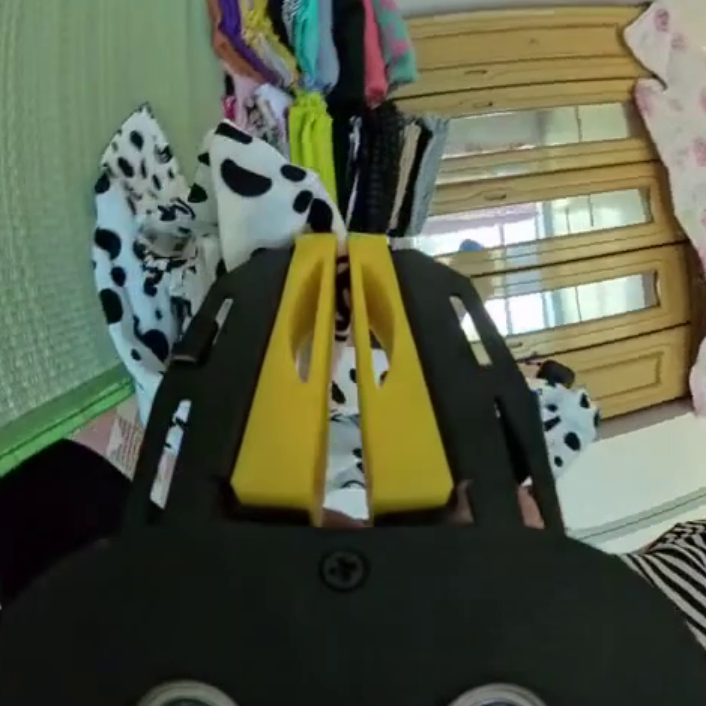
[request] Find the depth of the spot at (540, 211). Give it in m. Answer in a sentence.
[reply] The distance between the camera and the spot at (540, 211) comes out to 1.59 m.
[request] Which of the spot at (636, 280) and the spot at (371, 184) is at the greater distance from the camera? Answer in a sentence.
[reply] As for the spot at (636, 280) and the spot at (371, 184), the farther away is the spot at (636, 280).
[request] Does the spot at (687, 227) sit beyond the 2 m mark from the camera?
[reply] no
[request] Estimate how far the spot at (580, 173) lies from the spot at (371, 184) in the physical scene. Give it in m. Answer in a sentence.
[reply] The distance of the spot at (371, 184) from the spot at (580, 173) is about 0.96 m.
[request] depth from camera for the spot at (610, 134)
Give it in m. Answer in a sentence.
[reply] From the lens, the spot at (610, 134) is about 1.42 m away.
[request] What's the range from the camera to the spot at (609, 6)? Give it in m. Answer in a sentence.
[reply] The camera sees the spot at (609, 6) at a depth of 1.22 m.
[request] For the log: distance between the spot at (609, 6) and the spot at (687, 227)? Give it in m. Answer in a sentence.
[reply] The vector from the spot at (609, 6) to the spot at (687, 227) has a length of 1.03 m.
